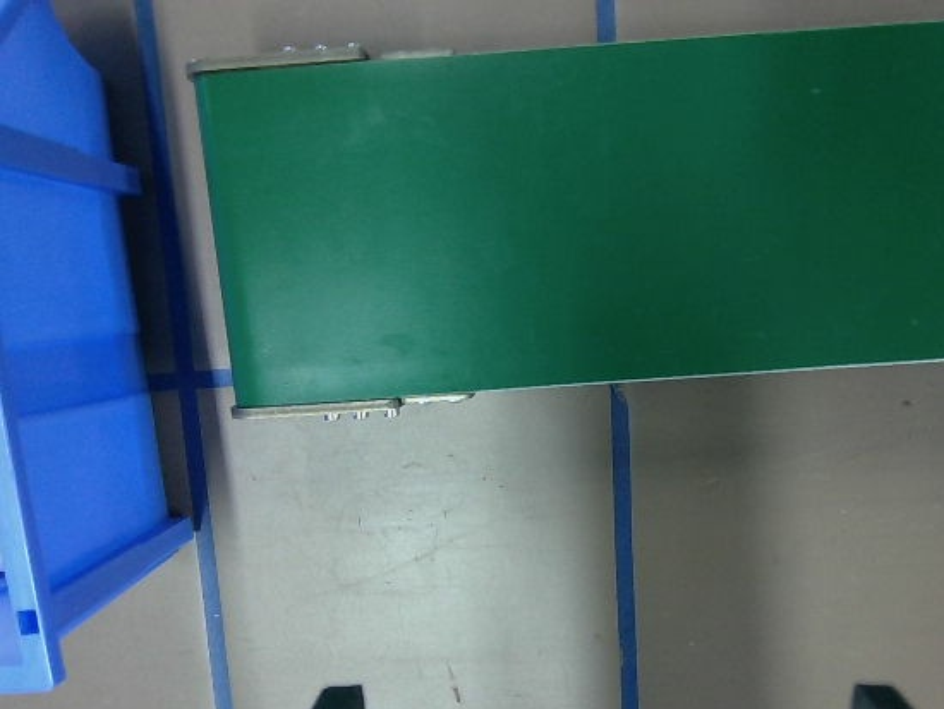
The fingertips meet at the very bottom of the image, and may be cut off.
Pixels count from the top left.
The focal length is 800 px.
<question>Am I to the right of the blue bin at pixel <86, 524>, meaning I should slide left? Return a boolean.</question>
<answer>true</answer>
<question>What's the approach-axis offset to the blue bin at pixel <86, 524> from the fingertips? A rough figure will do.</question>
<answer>21 cm</answer>
